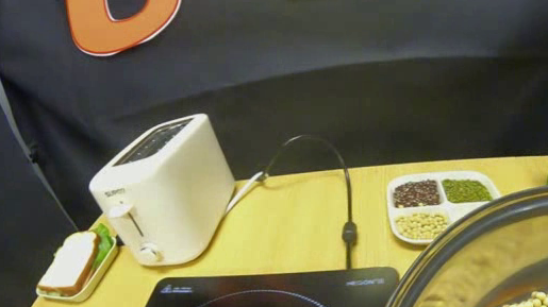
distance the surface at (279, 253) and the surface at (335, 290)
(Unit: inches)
5.9 in
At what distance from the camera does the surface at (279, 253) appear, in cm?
43.0 cm
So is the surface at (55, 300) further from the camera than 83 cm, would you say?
nope
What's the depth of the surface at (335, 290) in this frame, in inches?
11.4 in
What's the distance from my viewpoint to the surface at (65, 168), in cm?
77.8 cm
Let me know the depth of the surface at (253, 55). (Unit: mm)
618 mm
